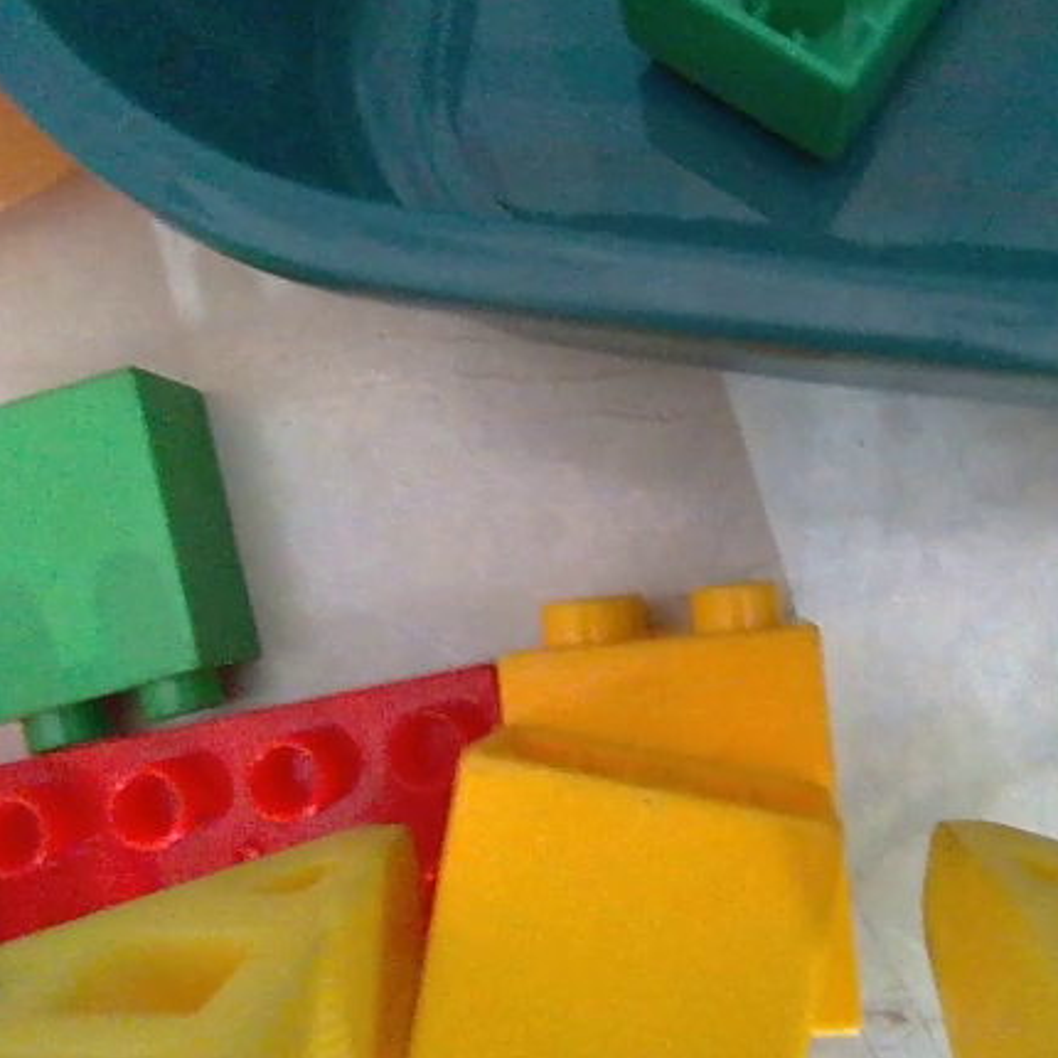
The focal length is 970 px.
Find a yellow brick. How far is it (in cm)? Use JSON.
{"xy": [636, 901], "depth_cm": 7.8}
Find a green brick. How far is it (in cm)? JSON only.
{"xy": [72, 508], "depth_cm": 11.7}
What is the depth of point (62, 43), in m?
0.065
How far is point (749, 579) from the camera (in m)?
0.125
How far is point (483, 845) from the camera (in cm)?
7.9
